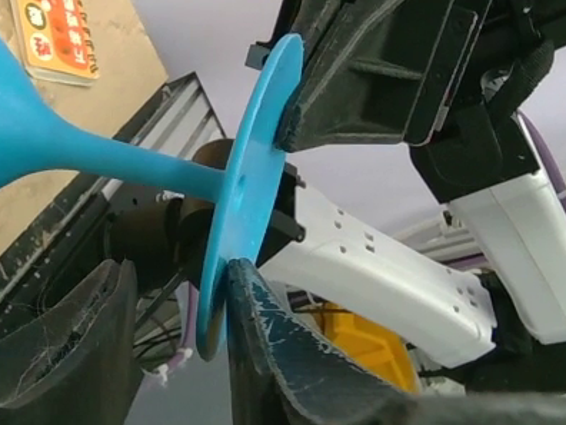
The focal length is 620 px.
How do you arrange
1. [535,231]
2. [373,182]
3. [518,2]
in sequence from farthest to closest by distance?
[373,182], [535,231], [518,2]

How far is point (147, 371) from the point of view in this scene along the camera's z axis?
46.9 cm

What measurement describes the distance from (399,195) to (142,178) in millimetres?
614

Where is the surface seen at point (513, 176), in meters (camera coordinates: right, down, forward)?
(0.125, -0.020, 0.352)

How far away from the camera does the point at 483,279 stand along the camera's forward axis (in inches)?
20.75

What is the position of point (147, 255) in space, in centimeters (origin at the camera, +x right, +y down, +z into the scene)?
(-9.7, 3.0, 43.2)

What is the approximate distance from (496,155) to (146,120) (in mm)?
355

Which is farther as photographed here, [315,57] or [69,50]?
[69,50]

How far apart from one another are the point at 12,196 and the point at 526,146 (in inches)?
12.30

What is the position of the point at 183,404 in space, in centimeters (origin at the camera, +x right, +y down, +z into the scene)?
(-8.2, 15.5, 50.4)

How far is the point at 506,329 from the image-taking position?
49.0cm

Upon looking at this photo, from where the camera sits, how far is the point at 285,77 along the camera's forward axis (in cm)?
14.6

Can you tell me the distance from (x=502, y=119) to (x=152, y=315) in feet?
0.951

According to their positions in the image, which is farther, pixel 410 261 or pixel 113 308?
pixel 410 261

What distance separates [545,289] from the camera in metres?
0.430

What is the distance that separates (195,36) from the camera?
0.658m

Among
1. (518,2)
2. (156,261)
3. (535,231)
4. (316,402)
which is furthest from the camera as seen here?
(156,261)

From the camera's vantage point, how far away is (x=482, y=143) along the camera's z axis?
1.060ft

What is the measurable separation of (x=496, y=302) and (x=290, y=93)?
1.311ft

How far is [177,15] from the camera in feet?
2.116

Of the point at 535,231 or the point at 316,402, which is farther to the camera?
the point at 535,231

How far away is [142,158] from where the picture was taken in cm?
14.1

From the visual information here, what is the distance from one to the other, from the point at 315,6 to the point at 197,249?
25.2cm
